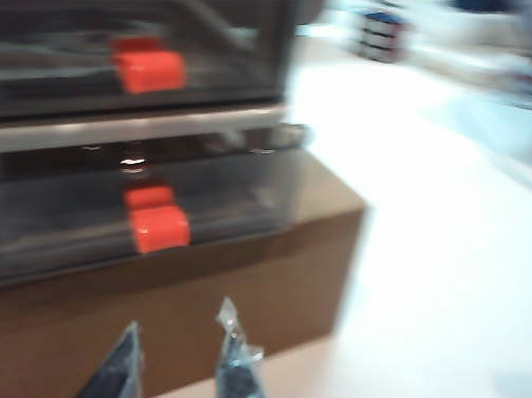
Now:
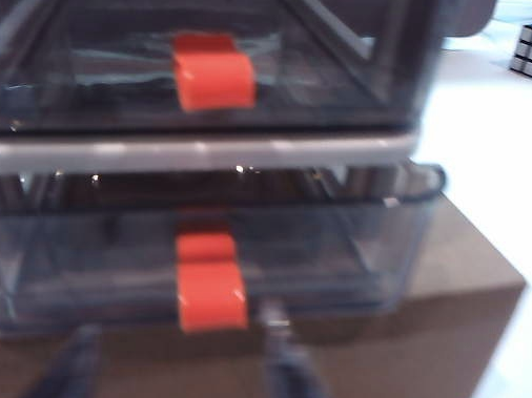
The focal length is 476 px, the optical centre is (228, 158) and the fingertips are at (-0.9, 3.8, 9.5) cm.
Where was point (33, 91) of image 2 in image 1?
[4, 84]
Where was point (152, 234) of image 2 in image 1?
[106, 194]
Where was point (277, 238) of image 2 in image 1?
[199, 189]
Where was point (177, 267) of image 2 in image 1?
[128, 213]
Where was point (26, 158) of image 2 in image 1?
[2, 139]
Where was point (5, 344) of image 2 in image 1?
out of view
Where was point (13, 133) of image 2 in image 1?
out of view
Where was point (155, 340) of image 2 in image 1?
[107, 279]
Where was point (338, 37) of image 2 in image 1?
[226, 37]
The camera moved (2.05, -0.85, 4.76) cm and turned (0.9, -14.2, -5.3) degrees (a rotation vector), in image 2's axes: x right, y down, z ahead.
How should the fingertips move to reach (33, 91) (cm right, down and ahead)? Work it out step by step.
Same point in image 1: (4, 84)
Lens distortion: small
Without the rotation = (4, 84) rotated by (-0.9, 14.2, 5.3) degrees = (142, 83)
Disparity in x = 142 - 33 = 109 px
Pixels from centre = 142 - 228 = -86 px
Depth = (focal length * move right - pixels from centre * move ahead) / disparity = (476 * 2.05 - (-86) * 4.76) / 109 = (975.8 - (-409.36)) / 109 = 1385.16 / 109 = 12.7 cm
Right of the camera = (x - centre x) * depth / focal length = (33 - 228) * 12.7 / 476 = -5.2 cm
Down from the camera = (y - centre y) * depth / focal length = (91 - 158) * 12.7 / 476 = -1.8 cm
From the fingertips = (right, down, depth) - fingertips = (-5.2, -1.8, 12.7) - (-0.9, 3.8, 9.5) = (-4.3, -5.6, 3.2) cm
Between the fingers? no
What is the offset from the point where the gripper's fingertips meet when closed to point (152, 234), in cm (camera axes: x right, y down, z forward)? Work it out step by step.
Same point in image 1: (106, 194)
Lens distortion: small
Without the rotation = (106, 194) rotated by (-0.9, 14.2, 5.3) degrees = (223, 195)
Disparity in x = 223 - 152 = 71 px
Pixels from centre = 223 - 228 = -5 px
Depth = (focal length * move right - pixels from centre * move ahead) / disparity = (476 * 2.05 - (-5) * 4.76) / 71 = (975.8 - (-23.8)) / 71 = 999.6 / 71 = 14.1 cm
Right of the camera = (x - centre x) * depth / focal length = (152 - 228) * 14.1 / 476 = -2.3 cm
Down from the camera = (y - centre y) * depth / focal length = (234 - 158) * 14.1 / 476 = 2.3 cm
From the fingertips = (right, down, depth) - fingertips = (-2.3, 2.3, 14.1) - (-0.9, 3.8, 9.5) = (-1.4, -1.5, 4.6) cm
Between the fingers? no
